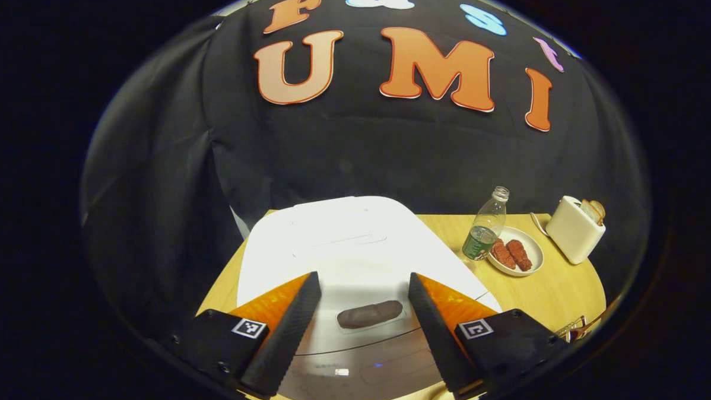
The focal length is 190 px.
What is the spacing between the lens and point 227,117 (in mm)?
536

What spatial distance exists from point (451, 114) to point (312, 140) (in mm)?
421

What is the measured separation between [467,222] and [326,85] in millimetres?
622

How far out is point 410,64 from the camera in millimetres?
370

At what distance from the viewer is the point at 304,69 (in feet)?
1.349

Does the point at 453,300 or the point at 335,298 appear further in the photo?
the point at 335,298

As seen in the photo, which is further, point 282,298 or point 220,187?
point 220,187

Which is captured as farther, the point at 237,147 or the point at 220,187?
the point at 220,187

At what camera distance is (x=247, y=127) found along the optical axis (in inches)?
22.44

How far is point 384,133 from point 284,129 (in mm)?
311

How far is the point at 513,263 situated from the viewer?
1.013ft

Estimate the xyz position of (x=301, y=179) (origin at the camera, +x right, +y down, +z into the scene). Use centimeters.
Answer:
(-18.5, -8.0, 62.9)

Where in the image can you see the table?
(548,291)

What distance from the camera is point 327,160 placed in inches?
22.33

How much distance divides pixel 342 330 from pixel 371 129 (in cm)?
51.4

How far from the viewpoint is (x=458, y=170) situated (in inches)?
20.78

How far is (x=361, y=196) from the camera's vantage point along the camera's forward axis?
62.1 cm

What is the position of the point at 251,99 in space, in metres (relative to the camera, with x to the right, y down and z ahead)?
(-0.365, -0.396, 0.498)

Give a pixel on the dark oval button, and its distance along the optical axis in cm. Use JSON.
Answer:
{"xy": [370, 313], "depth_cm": 12.7}
